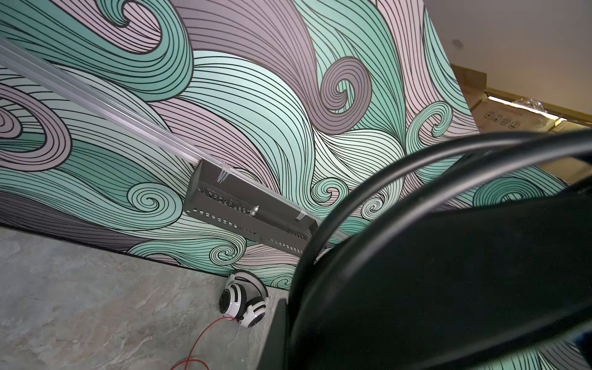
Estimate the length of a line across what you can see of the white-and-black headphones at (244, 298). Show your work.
Real span ≈ 15.1 cm
Edge pixels: (225, 288), (265, 309)
Span in the image = √((265 − 225)² + (309 − 288)²) = 45 px
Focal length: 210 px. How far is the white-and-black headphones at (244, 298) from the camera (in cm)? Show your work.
Depth = focal length × real span / span in the image = 210 × 15.1 / 45 = 70.5 cm
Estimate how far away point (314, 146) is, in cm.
59.1
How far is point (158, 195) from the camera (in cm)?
57.0
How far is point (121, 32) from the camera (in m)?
0.368
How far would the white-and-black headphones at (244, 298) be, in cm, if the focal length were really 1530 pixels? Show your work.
Depth = focal length × real span / span in the image = 1530 × 15.1 / 45 = 513.4 cm
